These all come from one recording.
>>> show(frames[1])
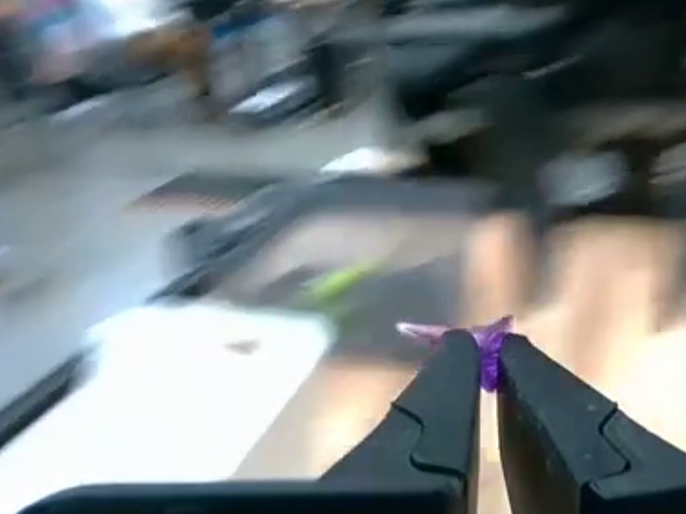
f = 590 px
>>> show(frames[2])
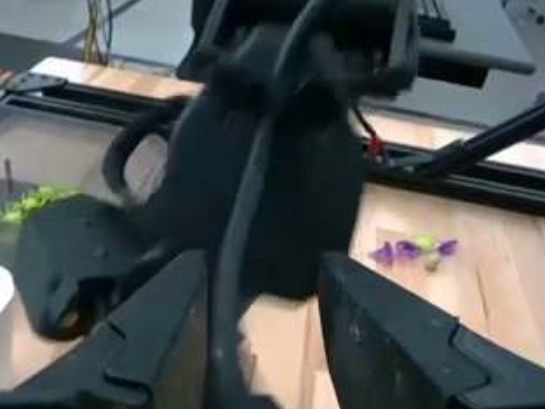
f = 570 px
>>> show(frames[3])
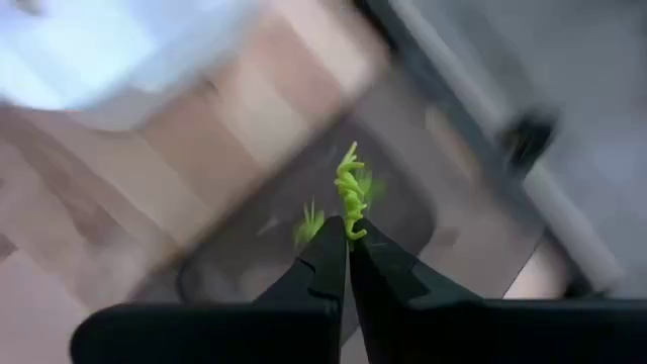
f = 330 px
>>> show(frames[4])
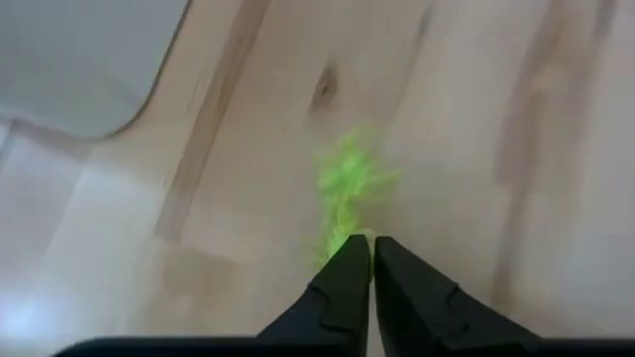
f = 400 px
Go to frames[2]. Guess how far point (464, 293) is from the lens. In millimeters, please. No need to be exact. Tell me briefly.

Roughly 520 millimeters from the viewpoint.

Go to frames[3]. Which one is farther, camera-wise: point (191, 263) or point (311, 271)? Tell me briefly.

point (191, 263)

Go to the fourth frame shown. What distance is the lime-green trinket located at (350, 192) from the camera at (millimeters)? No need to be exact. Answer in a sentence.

The lime-green trinket located at (350, 192) sits about 130 millimeters away.

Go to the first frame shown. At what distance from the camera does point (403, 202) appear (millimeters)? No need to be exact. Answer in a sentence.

The camera is 602 millimeters from point (403, 202).

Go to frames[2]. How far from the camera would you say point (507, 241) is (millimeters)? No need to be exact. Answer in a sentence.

I'd say 597 millimeters.

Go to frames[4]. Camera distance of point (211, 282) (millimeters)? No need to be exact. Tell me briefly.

Depth: 136 millimeters.

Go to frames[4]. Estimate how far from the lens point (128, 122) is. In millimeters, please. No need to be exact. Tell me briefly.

165 millimeters, roughly.

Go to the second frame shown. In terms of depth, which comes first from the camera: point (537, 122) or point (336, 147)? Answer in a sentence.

Point (336, 147) is the nearer one.

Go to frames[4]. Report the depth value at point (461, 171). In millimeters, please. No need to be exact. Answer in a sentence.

Its depth is about 121 millimeters.

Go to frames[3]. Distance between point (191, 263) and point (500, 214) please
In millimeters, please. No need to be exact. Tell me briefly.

Looks like 250 millimeters.

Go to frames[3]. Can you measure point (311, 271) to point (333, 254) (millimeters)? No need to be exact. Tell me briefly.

Best guess: 10 millimeters.

